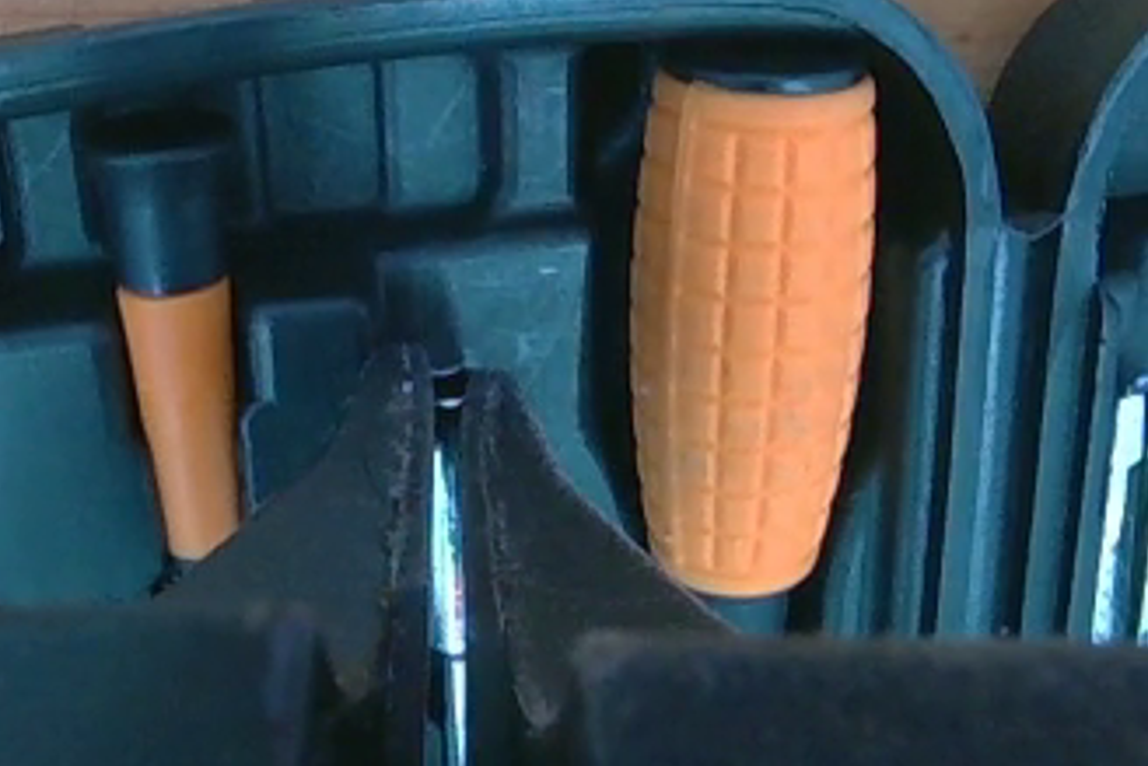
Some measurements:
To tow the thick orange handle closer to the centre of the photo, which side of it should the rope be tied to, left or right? Left.
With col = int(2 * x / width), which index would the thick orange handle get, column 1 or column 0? Column 1.
